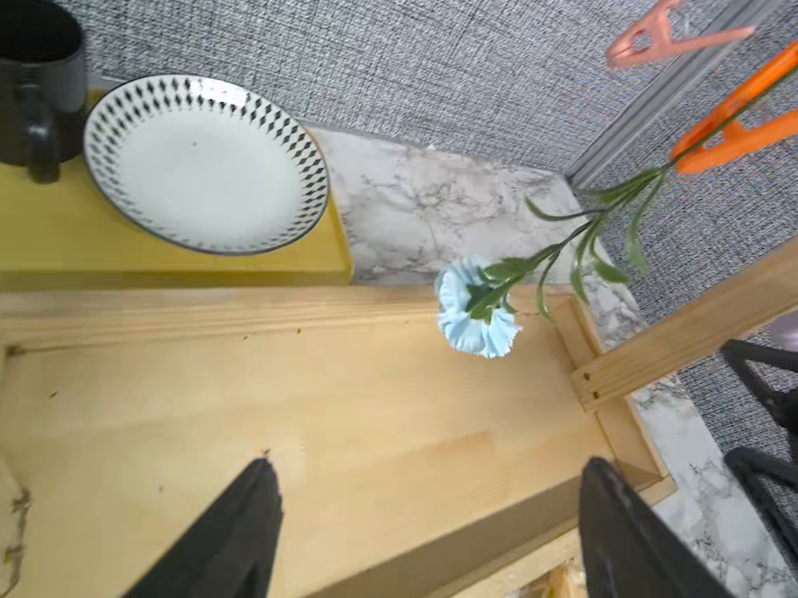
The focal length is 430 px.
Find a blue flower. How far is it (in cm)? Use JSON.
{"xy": [473, 335], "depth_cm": 30.5}
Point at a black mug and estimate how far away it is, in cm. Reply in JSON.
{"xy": [11, 42], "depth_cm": 31.7}
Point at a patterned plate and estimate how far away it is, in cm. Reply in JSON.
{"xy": [201, 161], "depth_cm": 41.1}
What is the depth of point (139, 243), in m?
0.34
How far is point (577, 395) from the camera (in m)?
0.52
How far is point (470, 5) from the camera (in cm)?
52.7
